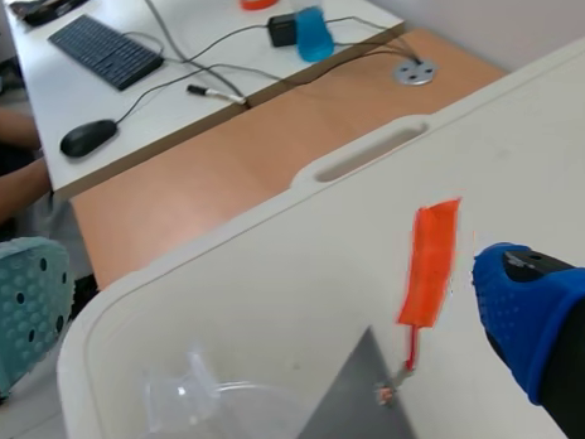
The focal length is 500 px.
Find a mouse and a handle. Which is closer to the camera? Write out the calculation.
Mouse: pixel (88, 136), depth: about 84.0 cm
Handle: pixel (400, 131), depth: about 41.1 cm
Depths: 41.1 < 84.0
Answer: handle
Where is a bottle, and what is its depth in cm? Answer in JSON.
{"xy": [318, 46], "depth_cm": 88.1}
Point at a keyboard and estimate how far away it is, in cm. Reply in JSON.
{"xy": [100, 48], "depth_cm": 106.6}
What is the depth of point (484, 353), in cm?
27.2
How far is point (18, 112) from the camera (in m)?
1.108
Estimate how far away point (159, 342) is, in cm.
31.3
